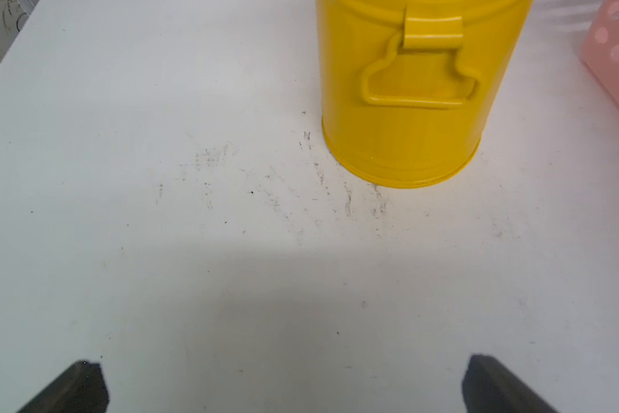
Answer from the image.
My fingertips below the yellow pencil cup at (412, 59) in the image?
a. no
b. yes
b. yes
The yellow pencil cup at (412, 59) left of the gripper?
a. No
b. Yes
a. No
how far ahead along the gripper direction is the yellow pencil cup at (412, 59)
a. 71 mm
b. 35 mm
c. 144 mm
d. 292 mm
a. 71 mm
